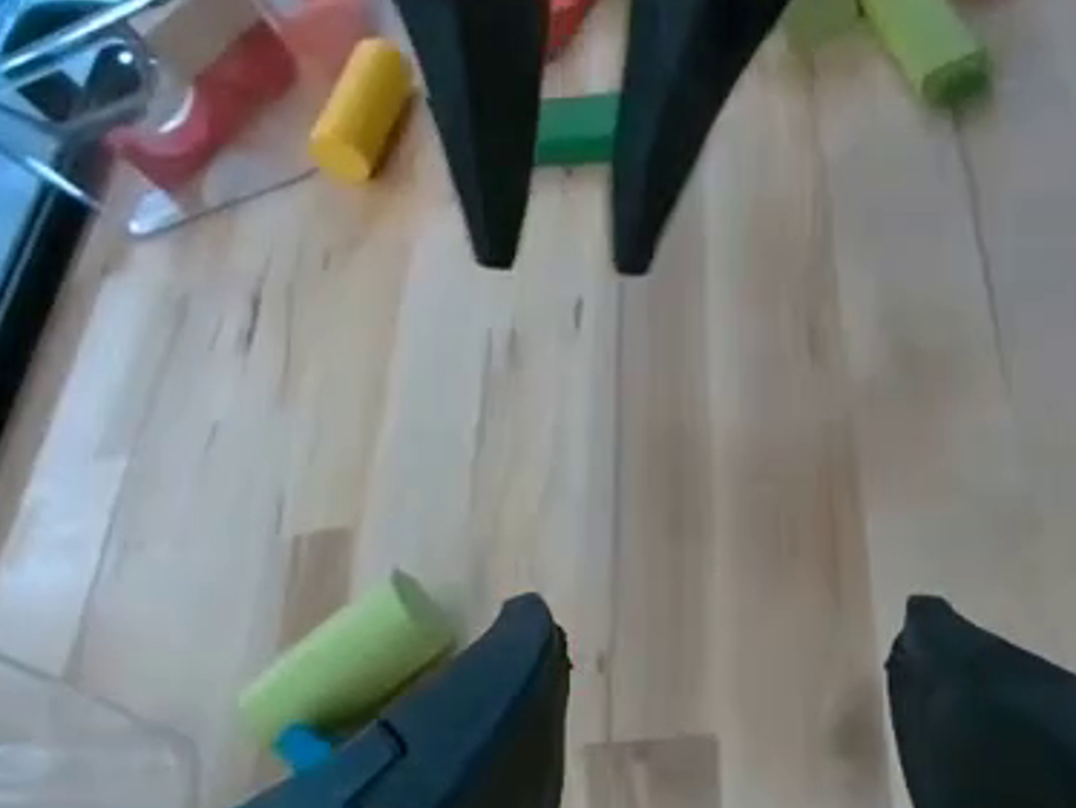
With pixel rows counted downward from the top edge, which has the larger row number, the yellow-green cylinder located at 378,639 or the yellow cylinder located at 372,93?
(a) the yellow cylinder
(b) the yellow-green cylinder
(b) the yellow-green cylinder
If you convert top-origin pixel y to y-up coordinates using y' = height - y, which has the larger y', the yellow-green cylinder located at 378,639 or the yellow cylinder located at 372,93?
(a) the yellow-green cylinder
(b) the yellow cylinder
(b) the yellow cylinder
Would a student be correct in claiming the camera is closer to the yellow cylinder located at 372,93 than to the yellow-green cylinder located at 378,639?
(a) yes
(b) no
(b) no
